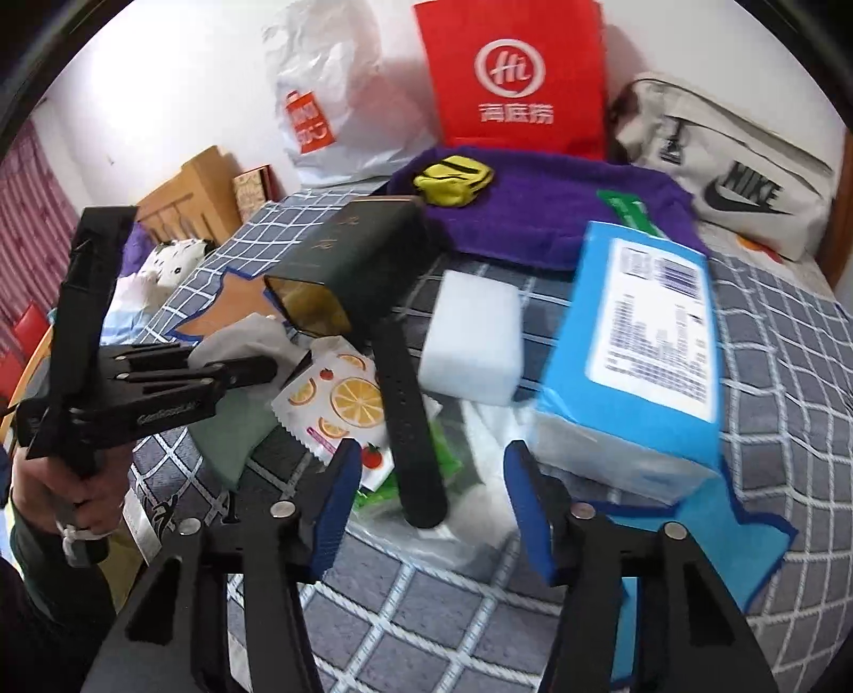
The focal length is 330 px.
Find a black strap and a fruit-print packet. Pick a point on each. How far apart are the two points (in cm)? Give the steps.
Black strap: at (408, 421), depth ≈ 15.1 cm
Fruit-print packet: at (341, 405), depth ≈ 16.3 cm
Gap across the image ≈ 3.6 cm
Depth gap = 16.3 − 15.1 = 1.2 cm
Distance = √(gap across the image² + depth gap²) = √(3.6² + 1.2²) = 3.8 cm
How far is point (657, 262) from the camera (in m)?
0.157
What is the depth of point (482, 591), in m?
0.127
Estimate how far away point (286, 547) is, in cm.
6.4
